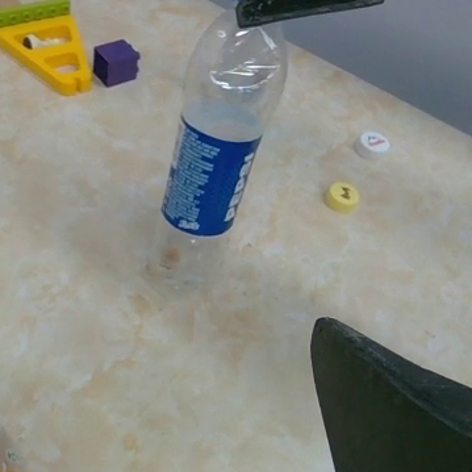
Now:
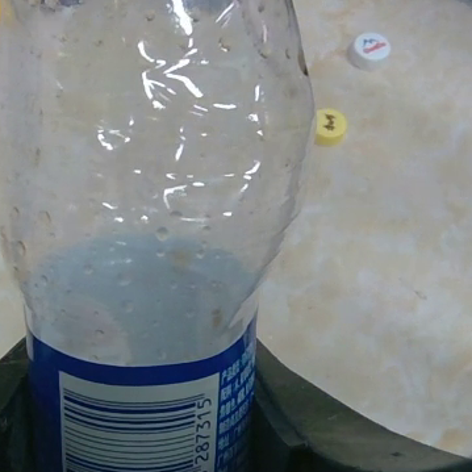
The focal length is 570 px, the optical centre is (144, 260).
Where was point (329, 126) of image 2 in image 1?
[345, 196]
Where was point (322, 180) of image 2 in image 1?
[341, 238]
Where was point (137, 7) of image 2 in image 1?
moved
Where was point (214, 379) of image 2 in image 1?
moved
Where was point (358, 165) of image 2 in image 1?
[369, 229]
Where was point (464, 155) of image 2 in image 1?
[454, 230]
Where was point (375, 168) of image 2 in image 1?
[383, 233]
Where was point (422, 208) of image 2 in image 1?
[424, 266]
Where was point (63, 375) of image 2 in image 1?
moved
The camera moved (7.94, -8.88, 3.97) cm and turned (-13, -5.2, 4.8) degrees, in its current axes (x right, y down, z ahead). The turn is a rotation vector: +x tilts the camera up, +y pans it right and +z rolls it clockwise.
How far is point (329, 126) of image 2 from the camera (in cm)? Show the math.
In image 1: (345, 196)
Lens distortion: small
Without the rotation = (345, 196) rotated by (13, 5.2, -4.8) degrees = (407, 33)
Parallax in y = 33 - 126 = -93 px
Pixels from centre = 33 - 260 = -227 px
Depth = (focal length * move down - pixels from centre * move ahead) / parallax = (570 * (-8.88) - (-227) * 3.97) / (-93) = (-5061.6 - (-901.19)) / (-93) = -4160.41 / (-93) = 44.7 cm
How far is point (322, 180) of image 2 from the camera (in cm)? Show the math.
In image 1: (341, 238)
Lens distortion: small
Without the rotation = (341, 238) rotated by (13, 5.2, -4.8) degrees = (402, 81)
Parallax in y = 81 - 180 = -99 px
Pixels from centre = 81 - 260 = -179 px
Depth = (focal length * move down - pixels from centre * move ahead) / parallax = (570 * (-8.88) - (-179) * 3.97) / (-99) = (-5061.6 - (-710.63)) / (-99) = -4350.97 / (-99) = 43.9 cm
